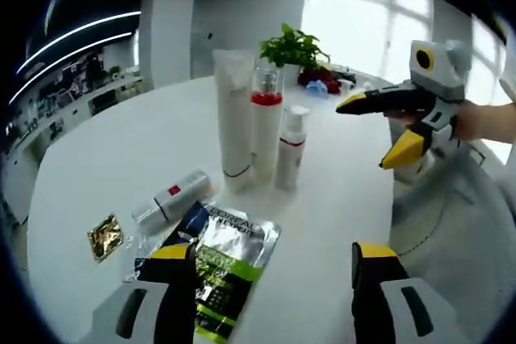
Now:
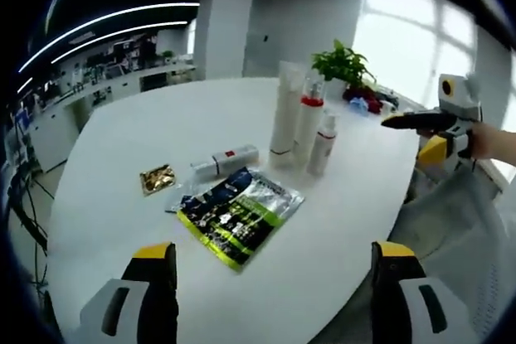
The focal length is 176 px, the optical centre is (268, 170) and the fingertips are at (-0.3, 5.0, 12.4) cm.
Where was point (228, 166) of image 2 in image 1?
[177, 207]
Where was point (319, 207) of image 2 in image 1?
[301, 236]
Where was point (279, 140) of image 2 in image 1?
[232, 157]
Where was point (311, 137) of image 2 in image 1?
[272, 143]
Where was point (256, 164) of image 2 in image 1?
[211, 193]
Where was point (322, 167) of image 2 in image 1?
[293, 180]
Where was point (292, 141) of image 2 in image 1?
[249, 154]
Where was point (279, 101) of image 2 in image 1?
[220, 107]
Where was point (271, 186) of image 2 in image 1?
[235, 222]
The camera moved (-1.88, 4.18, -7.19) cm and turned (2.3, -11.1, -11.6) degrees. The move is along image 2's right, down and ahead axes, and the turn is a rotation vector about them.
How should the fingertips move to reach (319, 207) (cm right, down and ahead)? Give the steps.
Same point in image 1: (301, 236)
Lens distortion: small
Without the rotation = (301, 236) rotated by (-2.3, 11.1, 11.6) degrees = (323, 257)
Parallax in y = 257 - 207 = 50 px
Pixels from centre = 257 - 170 = 87 px
Depth = (focal length * move down - pixels from centre * move ahead) / parallax = (176 * 4.18 - 87 * (-7.19)) / 50 = (735.68 - (-625.53)) / 50 = 1361.21 / 50 = 27.2 cm
Right of the camera ≈ 8.3 cm
Down from the camera ≈ 6.0 cm
Offset = (right, down, depth) - fingertips = (8.3, 6.0, 27.2) - (-0.3, 5.0, 12.4) = (8.6, 1.0, 14.8) cm
Between the fingers? no
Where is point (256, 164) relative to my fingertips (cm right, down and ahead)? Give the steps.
Same point in image 1: (211, 193)
Lens distortion: small
Without the rotation = (211, 193) rotated by (-2.3, 11.1, 11.6) degrees = (243, 191)
Parallax in y = 191 - 164 = 27 px
Pixels from centre = 191 - 170 = 21 px
Depth = (focal length * move down - pixels from centre * move ahead) / parallax = (176 * 4.18 - 21 * (-7.19)) / 27 = (735.68 - (-150.99)) / 27 = 886.67 / 27 = 32.8 cm
Right of the camera = (x - centre x) * depth / focal length = (256 - 268) * 32.8 / 176 = -2.2 cm
Down from the camera = (y - centre y) * depth / focal length = (164 - 170) * 32.8 / 176 = -1.1 cm
Offset = (right, down, depth) - fingertips = (-2.2, -1.1, 32.8) - (-0.3, 5.0, 12.4) = (-1.9, -6.1, 20.4) cm
Between the fingers? no
